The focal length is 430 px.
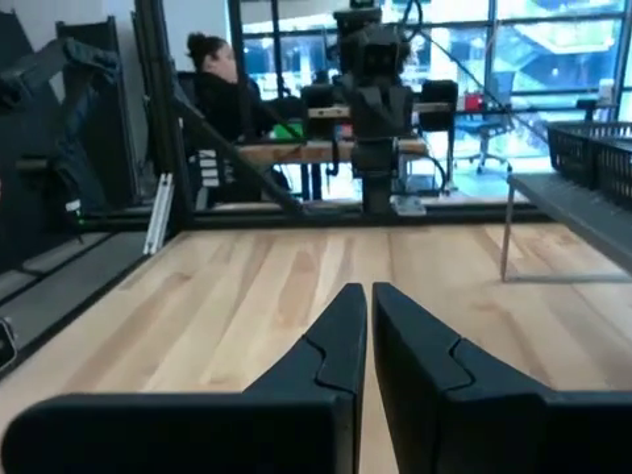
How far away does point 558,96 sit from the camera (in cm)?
374.8

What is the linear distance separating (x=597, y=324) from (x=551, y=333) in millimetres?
55

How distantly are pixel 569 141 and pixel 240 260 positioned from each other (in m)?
0.449

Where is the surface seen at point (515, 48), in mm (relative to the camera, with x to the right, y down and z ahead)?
(1787, -1691, 3733)

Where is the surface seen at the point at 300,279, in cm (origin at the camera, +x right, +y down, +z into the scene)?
(-1.9, 5.6, 57.0)

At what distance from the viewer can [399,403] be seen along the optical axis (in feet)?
0.265

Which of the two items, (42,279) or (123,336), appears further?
(42,279)

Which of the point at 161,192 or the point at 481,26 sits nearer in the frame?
the point at 161,192

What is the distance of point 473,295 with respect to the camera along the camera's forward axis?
0.497m

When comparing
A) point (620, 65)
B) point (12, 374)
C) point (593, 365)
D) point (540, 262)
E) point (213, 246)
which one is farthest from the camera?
point (620, 65)

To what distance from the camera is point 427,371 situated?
6.5 cm

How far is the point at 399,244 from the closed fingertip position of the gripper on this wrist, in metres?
0.571

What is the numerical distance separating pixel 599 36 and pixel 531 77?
0.601 meters

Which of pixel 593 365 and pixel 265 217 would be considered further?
pixel 265 217

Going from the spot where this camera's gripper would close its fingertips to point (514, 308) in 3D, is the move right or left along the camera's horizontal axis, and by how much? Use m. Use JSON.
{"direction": "right", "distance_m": 0.203}

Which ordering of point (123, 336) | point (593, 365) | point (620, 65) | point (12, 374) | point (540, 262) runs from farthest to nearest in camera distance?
point (620, 65), point (540, 262), point (123, 336), point (12, 374), point (593, 365)

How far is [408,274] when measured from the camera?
562mm

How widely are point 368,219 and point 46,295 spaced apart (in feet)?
1.596

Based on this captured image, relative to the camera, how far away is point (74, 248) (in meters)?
0.744

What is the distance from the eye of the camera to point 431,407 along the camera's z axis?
65mm

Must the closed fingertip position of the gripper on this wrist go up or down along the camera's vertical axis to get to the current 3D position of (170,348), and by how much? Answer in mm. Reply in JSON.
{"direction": "down", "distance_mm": 93}

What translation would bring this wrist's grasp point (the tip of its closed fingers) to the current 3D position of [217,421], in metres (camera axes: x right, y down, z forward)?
(-0.023, -0.003, -0.074)

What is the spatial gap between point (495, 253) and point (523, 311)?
166 millimetres

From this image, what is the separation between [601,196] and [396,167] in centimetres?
37.0

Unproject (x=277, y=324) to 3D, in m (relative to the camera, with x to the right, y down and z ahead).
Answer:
(-0.041, 0.094, 0.465)

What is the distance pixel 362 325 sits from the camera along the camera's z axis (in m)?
0.081

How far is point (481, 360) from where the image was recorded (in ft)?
0.220
